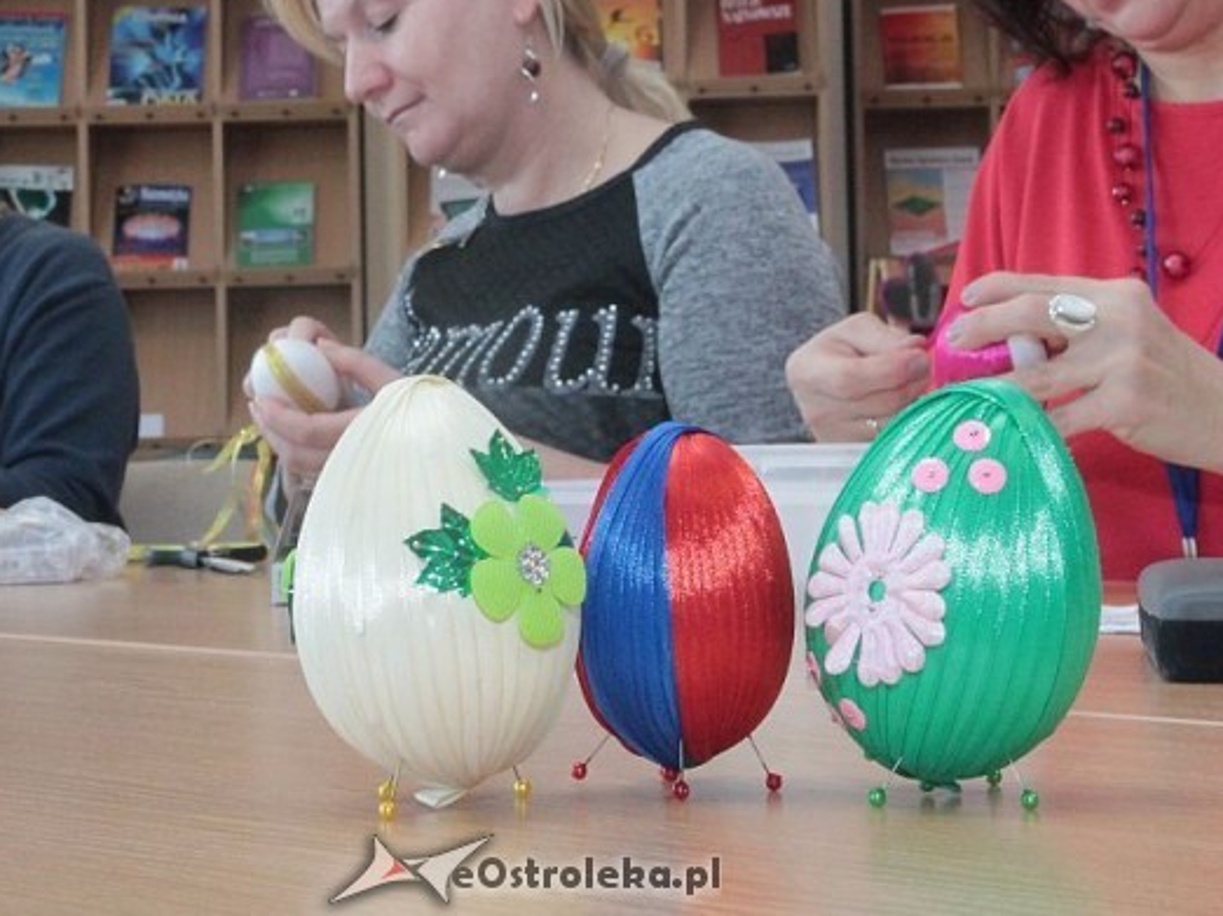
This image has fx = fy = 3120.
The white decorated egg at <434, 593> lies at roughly 96.0 cm from the camera.
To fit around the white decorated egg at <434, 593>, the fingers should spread 9.0 cm.
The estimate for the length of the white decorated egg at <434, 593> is 13.1 cm.
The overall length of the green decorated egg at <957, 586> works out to 12.9 cm.
